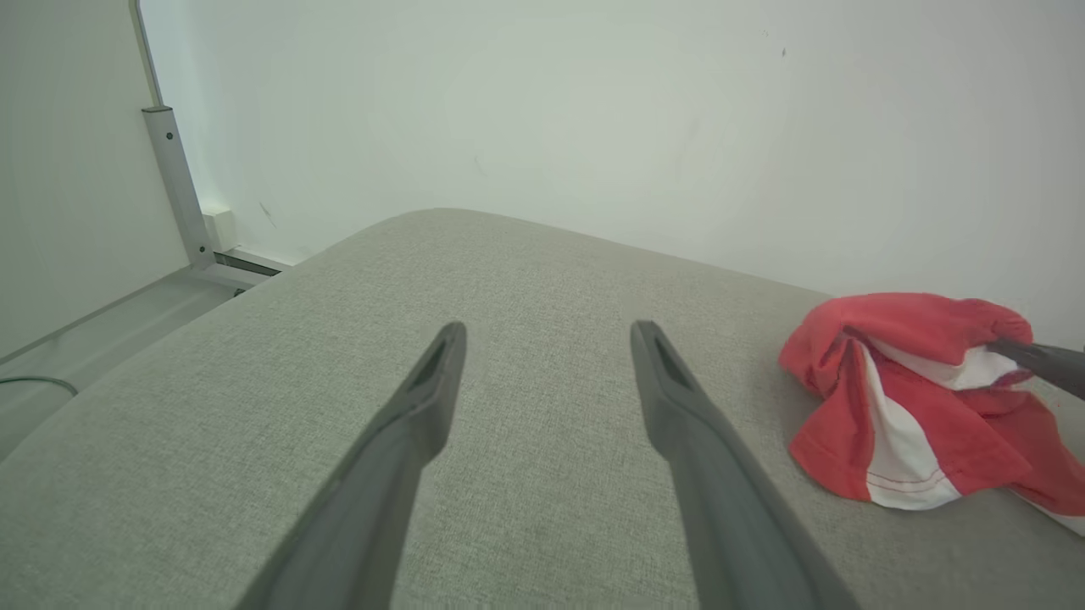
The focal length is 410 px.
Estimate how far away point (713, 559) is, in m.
0.06
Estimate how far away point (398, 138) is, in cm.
67.6
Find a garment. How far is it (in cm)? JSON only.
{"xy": [925, 433], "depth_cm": 20.7}
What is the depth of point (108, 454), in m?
0.20
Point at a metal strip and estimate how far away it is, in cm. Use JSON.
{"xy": [164, 132], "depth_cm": 67.4}
